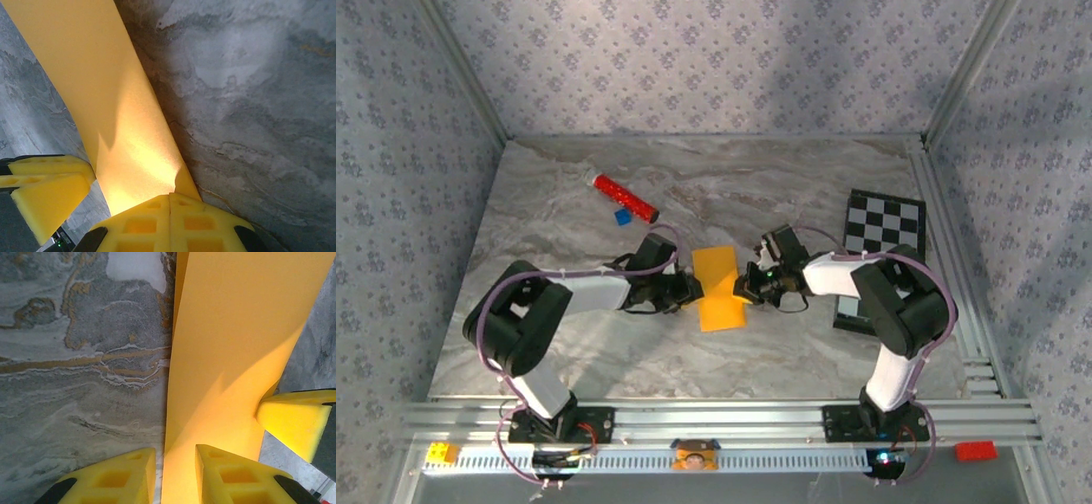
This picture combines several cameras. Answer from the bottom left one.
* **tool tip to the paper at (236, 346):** 6 centimeters
